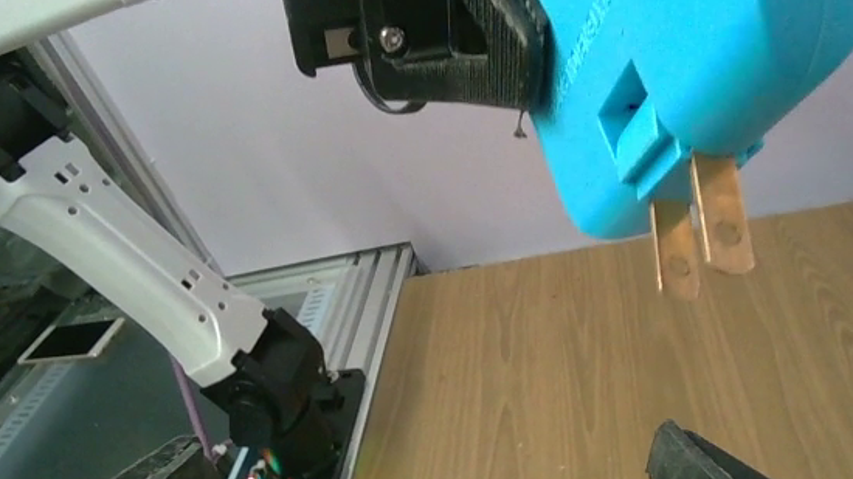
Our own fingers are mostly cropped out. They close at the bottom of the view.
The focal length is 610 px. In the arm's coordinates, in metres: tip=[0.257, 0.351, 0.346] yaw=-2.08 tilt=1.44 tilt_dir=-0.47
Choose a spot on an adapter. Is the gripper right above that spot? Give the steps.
Adapter: pixel (711, 25)
Where the gripper would land: below the image
Gap right in the image ≈ 0.048 m
Gap up in the image ≈ 0.013 m
Image right, in the arm's axes = (cos(yaw), sin(yaw)) = (cos(-2.08), sin(-2.08)) = (-0.487, -0.873)
Image up, in the arm's axes = (-sin(yaw), cos(yaw)) = (0.873, -0.487)
Move = gap right × image right + gap up × image up = 0.048 × (-0.487, -0.873) + 0.013 × (0.873, -0.487) = (-0.012, -0.048) m
Target = tip + move = (0.257, 0.351) + (-0.012, -0.048) = (0.245, 0.303) m
Distance to move = √((-0.012)² + (-0.048)²) = 0.049 m
Lined up (within 0.02 m)? 0.049 ≥ 0.02, so no
